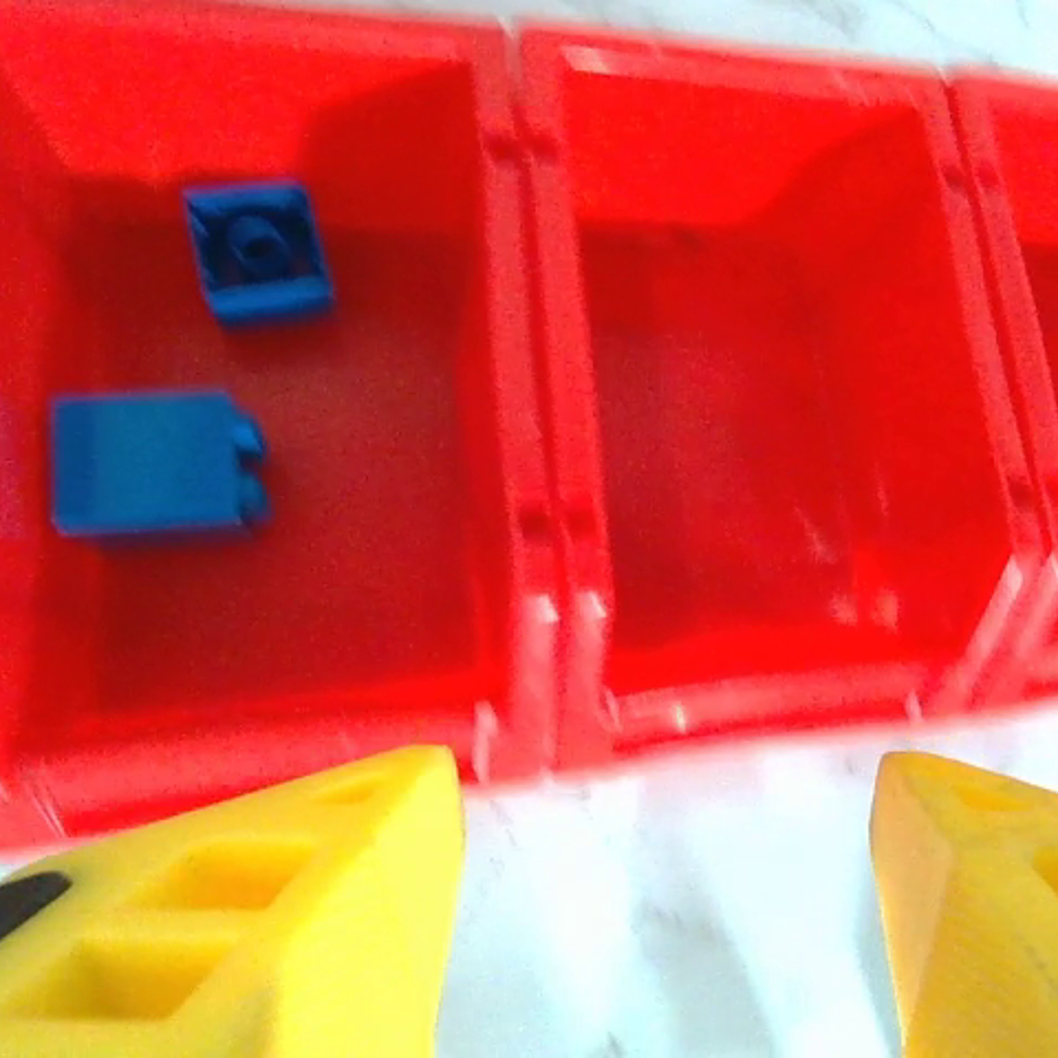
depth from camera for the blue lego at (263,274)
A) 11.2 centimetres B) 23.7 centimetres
B) 23.7 centimetres

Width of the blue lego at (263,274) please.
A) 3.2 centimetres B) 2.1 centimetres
A) 3.2 centimetres

